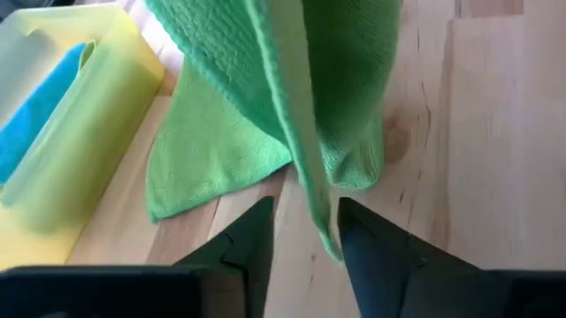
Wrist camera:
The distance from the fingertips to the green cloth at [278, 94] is 5.4cm.
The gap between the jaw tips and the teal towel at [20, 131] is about 26.6cm.
